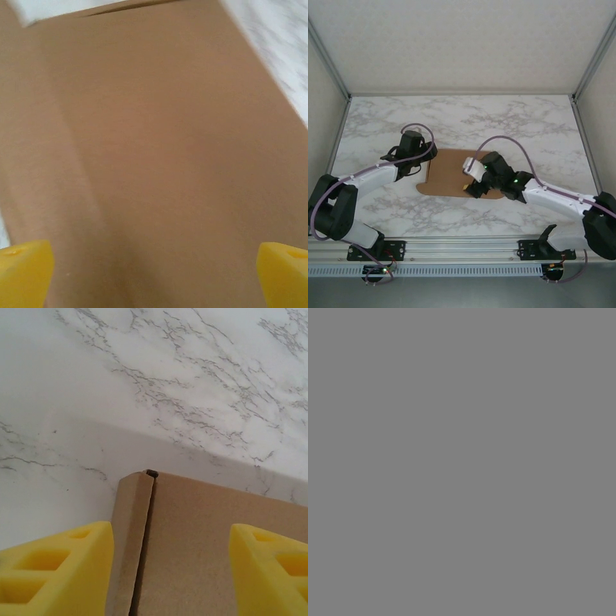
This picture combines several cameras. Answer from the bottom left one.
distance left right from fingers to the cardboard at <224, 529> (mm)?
right 31mm
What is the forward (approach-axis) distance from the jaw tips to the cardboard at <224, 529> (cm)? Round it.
5cm
